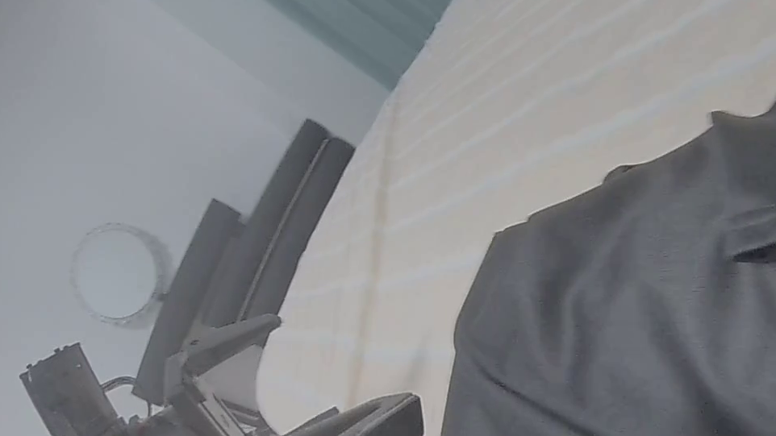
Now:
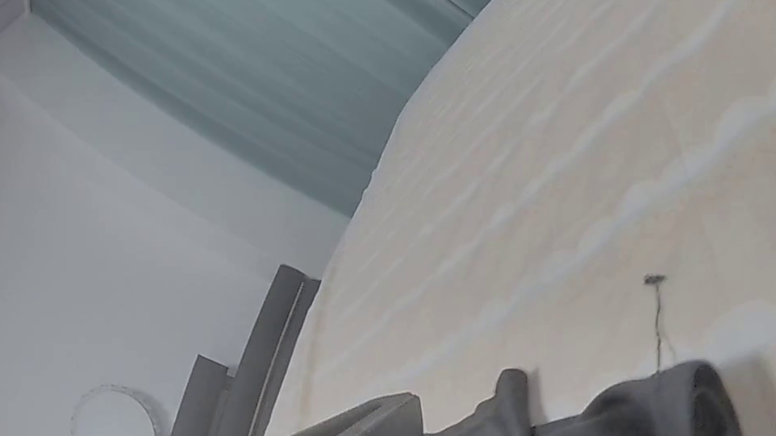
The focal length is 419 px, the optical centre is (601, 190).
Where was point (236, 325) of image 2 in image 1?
[256, 168]
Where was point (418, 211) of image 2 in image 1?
[556, 24]
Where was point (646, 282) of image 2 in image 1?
out of view
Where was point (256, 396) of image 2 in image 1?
[265, 246]
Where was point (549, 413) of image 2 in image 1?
out of view
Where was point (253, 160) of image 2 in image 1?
[292, 12]
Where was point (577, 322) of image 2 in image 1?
out of view
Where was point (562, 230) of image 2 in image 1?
out of view
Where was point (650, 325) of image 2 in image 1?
out of view
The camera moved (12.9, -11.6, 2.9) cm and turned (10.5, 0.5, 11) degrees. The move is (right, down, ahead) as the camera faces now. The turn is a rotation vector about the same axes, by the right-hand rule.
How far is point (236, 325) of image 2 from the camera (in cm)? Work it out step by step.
Same point in image 1: (256, 168)
Lens distortion: too large to triangulate
Depth ≈ 185.4 cm
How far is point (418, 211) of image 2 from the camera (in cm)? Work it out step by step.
Same point in image 1: (556, 24)
Lens distortion: too large to triangulate
Depth ≈ 46.5 cm
